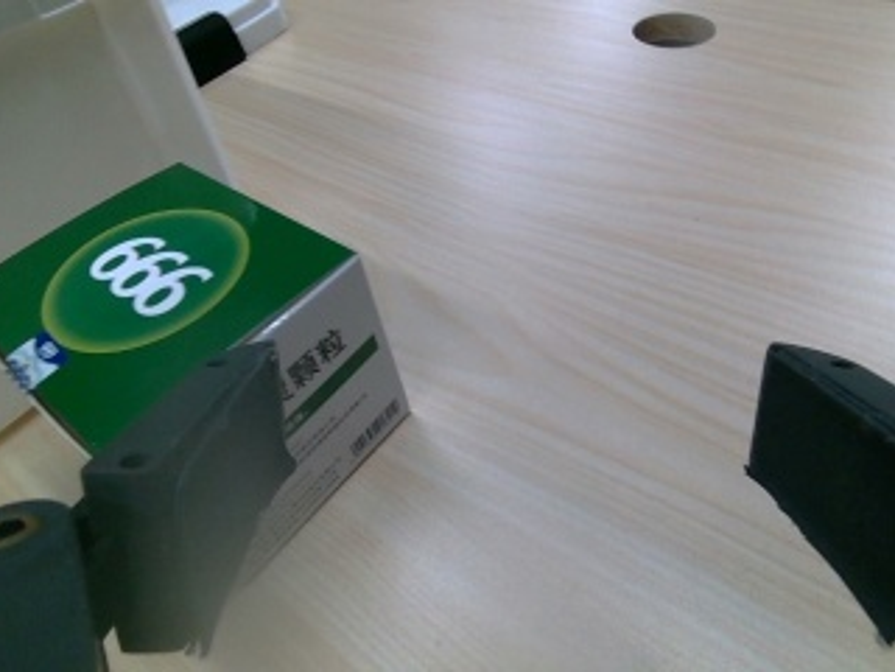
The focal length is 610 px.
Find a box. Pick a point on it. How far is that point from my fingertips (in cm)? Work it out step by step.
Where the fingertips would meet: at (511, 371), depth ≈ 11.2 cm
Box: at (183, 273), depth ≈ 15.6 cm
Forward = object depth - fingertip depth = 15.6 - 11.2 = 4.4 cm
Right of the fingertips ≈ -8.1 cm
Down from the fingertips ≈ -2.3 cm
Distance = √(forward² + right² + down²) = √(4.4² + (-8.1)² + (-2.3)²) = 9.5 cm
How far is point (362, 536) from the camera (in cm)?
18.5
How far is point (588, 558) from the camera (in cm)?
17.3
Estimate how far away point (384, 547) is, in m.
0.182
